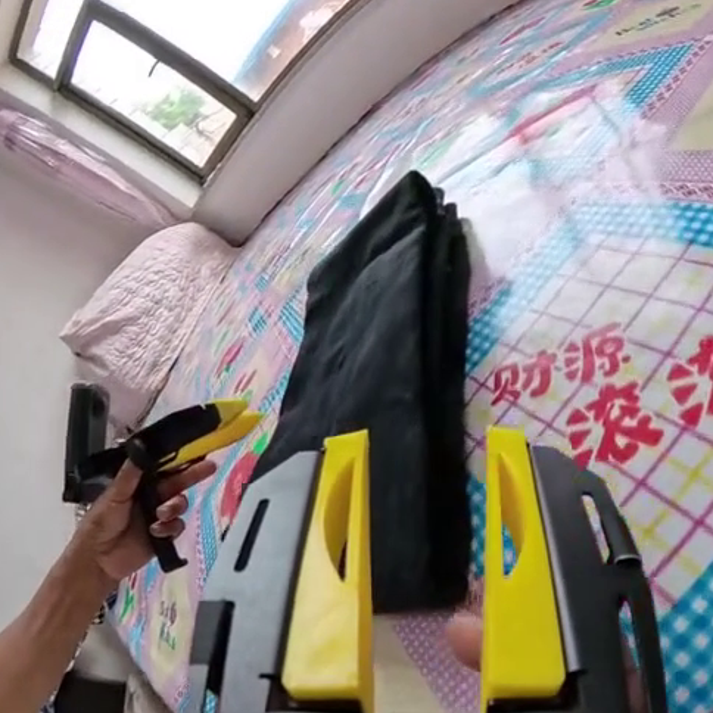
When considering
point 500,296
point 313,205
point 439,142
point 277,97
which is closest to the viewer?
point 500,296

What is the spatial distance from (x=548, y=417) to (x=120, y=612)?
1041mm

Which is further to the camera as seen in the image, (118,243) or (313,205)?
(118,243)

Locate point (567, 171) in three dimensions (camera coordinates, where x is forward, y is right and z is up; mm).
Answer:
(341, 185, 181)

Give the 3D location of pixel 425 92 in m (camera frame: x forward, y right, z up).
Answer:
(1.119, 0.168, 0.792)

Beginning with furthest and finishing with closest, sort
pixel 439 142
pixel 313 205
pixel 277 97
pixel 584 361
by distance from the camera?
pixel 277 97
pixel 313 205
pixel 439 142
pixel 584 361

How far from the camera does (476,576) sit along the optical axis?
190mm

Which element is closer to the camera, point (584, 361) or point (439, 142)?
point (584, 361)

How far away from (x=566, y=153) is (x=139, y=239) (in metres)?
2.54

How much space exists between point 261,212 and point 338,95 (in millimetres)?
731

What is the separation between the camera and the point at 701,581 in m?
0.10

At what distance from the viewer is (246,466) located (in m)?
0.52

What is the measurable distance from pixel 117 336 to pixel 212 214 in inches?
32.35

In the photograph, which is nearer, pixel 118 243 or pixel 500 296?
pixel 500 296

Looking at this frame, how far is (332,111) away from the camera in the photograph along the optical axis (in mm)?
1801

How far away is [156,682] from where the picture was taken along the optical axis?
1.481 feet

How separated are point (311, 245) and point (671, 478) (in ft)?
2.91

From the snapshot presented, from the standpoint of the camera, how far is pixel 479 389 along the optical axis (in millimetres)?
269

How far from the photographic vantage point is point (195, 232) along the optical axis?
2.18 m

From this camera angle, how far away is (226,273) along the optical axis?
7.183 feet

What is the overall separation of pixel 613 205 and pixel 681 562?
0.26 m

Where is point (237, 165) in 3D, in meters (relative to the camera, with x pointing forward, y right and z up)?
(2.019, -0.612, 0.973)

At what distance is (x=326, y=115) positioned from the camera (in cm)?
181.7
